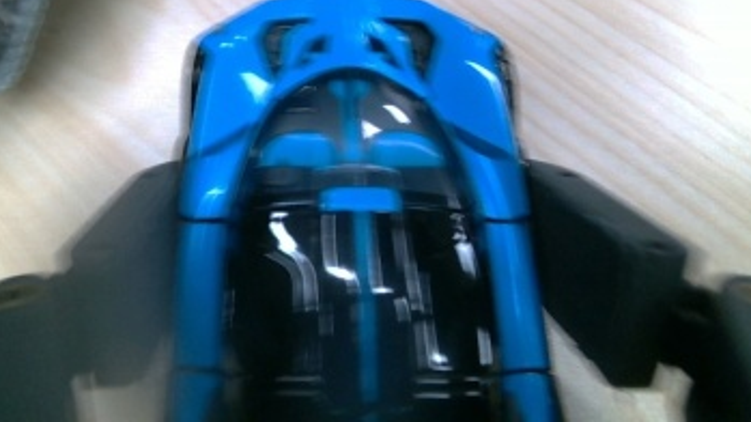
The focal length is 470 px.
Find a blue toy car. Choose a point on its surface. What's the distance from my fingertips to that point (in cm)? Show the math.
Where the fingertips would meet: pixel (346, 190), depth ≈ 11.2 cm
Blue toy car: pixel (358, 304), depth ≈ 7.3 cm
Forward = object depth - fingertip depth = 7.3 - 11.2 = -3.9 cm
Right of the fingertips ≈ -0.1 cm
Down from the fingertips ≈ 1.6 cm
Distance = √(forward² + right² + down²) = √((-3.9)² + (-0.1)² + 1.6²) = 4.2 cm
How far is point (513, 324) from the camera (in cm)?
7.2
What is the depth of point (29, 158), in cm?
11.7
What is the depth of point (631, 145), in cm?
11.5
